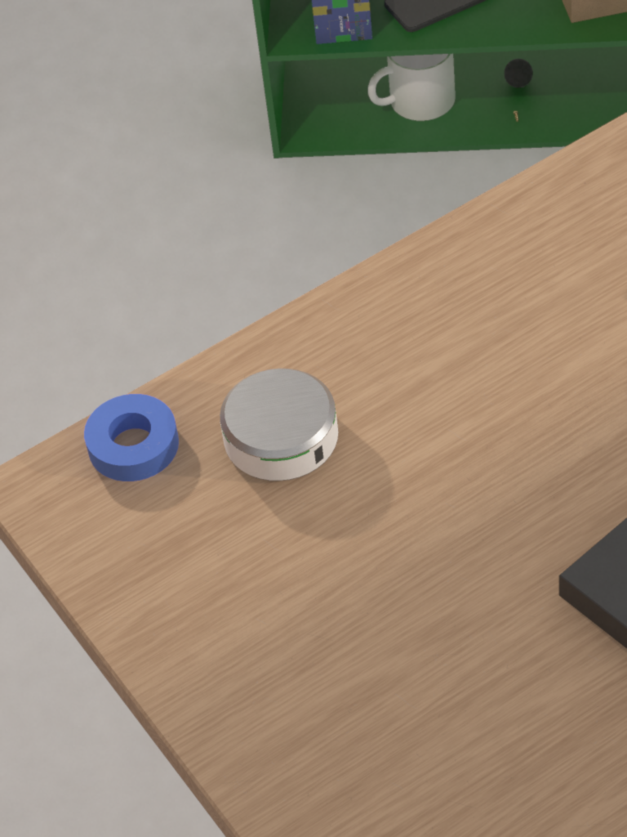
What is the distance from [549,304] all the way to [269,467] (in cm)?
26.7

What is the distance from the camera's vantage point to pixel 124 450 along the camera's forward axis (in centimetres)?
167.9

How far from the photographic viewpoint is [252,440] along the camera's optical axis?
1654 mm

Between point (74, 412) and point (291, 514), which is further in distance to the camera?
point (74, 412)

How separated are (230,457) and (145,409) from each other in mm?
76

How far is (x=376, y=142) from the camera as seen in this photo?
3.11 m

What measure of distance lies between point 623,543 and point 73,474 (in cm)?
41.0

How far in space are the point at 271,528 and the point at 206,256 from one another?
1400 mm

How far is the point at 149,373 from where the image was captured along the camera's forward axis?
9.482 feet

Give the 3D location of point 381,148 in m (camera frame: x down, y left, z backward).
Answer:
(-0.365, -0.092, -3.098)

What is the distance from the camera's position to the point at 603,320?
5.723 ft

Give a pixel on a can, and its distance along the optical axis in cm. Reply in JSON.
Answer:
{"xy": [279, 424], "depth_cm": 166.1}

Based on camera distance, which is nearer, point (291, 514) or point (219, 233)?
point (291, 514)

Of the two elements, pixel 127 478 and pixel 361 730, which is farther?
pixel 127 478

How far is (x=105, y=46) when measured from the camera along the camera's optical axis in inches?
129.60

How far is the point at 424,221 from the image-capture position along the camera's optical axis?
3.02 m

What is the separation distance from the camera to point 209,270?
2.99m

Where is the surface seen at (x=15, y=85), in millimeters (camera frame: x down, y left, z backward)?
(-473, 423, -3255)
